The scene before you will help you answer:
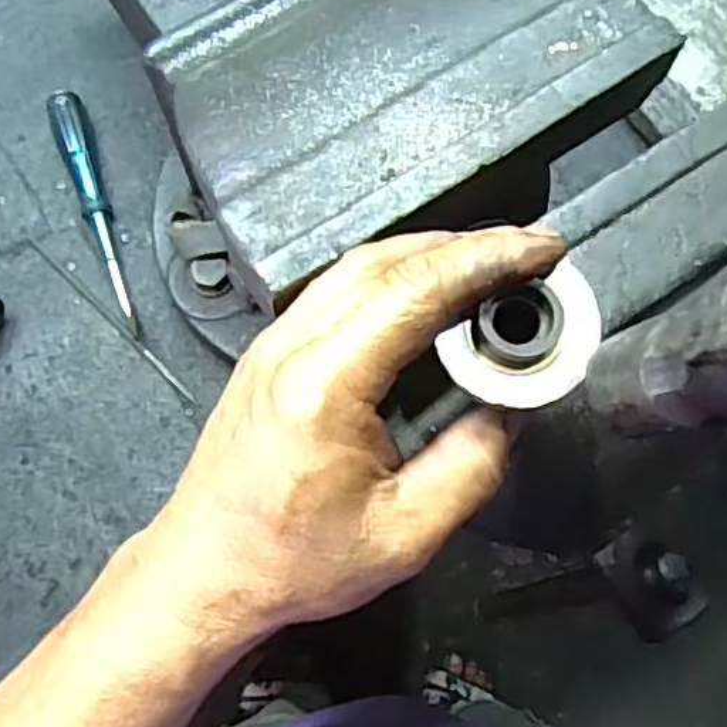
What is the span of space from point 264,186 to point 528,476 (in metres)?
0.148

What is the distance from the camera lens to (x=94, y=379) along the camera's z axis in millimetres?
567

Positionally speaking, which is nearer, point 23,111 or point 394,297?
point 394,297

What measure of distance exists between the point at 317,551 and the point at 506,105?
0.190 meters

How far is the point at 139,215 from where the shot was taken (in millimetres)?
602

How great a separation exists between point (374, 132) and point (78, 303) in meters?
0.335

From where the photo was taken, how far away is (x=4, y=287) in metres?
0.587

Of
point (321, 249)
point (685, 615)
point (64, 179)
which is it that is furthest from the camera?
point (64, 179)

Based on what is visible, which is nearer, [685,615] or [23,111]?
[685,615]

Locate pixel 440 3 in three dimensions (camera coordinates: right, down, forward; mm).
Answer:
(34, -158, 356)

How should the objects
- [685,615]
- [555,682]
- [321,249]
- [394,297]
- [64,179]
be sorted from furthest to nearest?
[555,682], [64,179], [685,615], [321,249], [394,297]

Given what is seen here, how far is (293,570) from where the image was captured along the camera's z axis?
9.71 inches

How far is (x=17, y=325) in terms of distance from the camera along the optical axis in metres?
0.579

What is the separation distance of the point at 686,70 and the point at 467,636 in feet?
3.126

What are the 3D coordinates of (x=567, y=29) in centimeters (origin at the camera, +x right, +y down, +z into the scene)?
(8.3, -13.7, 33.5)

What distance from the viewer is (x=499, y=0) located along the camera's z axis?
0.349 meters

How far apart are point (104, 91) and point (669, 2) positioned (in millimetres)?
441

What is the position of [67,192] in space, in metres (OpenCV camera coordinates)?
(-0.223, -0.129, 0.608)

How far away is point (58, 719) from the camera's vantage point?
0.257m

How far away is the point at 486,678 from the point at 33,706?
3.698 feet

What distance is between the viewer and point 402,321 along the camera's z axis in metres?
0.232

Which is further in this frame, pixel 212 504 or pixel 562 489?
pixel 562 489

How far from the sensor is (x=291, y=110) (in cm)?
33.7
